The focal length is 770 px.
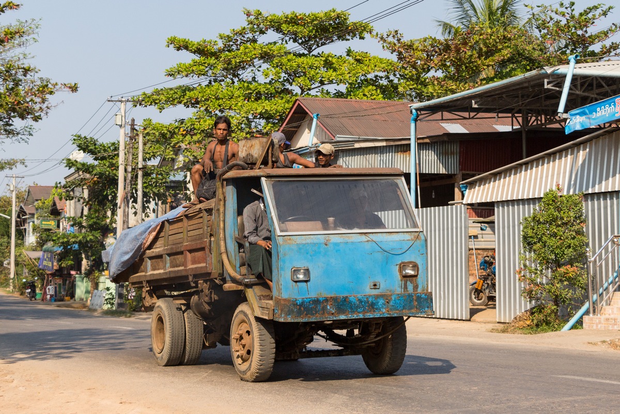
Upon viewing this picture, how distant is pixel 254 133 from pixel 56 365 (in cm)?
2630

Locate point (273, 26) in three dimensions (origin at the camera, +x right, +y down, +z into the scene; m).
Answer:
(-1.83, -8.95, 38.38)

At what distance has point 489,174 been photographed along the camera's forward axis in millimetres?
18641

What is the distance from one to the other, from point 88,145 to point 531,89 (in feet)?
83.0

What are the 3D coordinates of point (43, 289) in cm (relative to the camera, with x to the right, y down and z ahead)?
(-1796, 552, 5219)

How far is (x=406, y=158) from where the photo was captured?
2642 centimetres

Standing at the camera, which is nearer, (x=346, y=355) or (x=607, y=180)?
(x=346, y=355)

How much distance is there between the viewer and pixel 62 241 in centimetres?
4006

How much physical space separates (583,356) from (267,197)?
20.4ft

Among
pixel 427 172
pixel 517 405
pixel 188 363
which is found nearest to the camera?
pixel 517 405

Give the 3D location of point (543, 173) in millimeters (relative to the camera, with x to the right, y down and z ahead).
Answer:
(5251, -762, 17422)

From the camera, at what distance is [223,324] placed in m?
10.1

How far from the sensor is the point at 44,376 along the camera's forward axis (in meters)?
9.77

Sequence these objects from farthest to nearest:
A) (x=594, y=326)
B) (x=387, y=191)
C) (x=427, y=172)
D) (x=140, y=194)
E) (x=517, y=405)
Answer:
(x=140, y=194) → (x=427, y=172) → (x=594, y=326) → (x=387, y=191) → (x=517, y=405)

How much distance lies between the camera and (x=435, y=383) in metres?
8.50

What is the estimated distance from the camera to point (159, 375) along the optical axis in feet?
32.0

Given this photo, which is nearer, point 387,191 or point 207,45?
point 387,191

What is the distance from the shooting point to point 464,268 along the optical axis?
19.5 metres

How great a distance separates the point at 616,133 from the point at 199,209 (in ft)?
32.6

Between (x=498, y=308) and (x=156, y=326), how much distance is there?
390 inches

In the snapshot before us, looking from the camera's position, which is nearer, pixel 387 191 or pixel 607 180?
pixel 387 191

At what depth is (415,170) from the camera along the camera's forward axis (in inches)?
903

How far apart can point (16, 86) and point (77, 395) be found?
17084 mm
